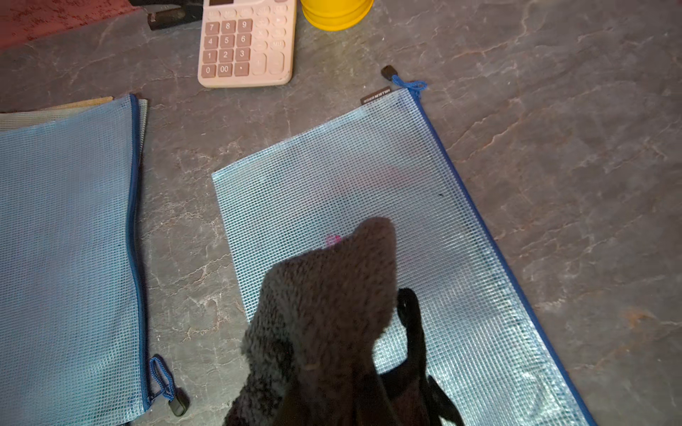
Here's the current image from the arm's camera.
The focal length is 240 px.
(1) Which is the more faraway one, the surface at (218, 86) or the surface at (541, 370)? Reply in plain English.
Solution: Depth comparison of the surface at (218, 86) and the surface at (541, 370): the farther is the surface at (218, 86).
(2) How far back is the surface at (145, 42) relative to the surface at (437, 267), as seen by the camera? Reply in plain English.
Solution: The surface at (145, 42) sits deeper in the scene than the surface at (437, 267), by 0.120 m.
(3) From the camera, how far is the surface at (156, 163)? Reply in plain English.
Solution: In camera coordinates, the surface at (156, 163) has a depth of 0.292 m.
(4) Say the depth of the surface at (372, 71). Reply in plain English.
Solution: The surface at (372, 71) has a depth from the camera of 0.275 m.
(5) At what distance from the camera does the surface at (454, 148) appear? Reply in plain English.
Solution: The depth at the surface at (454, 148) is 0.242 m.
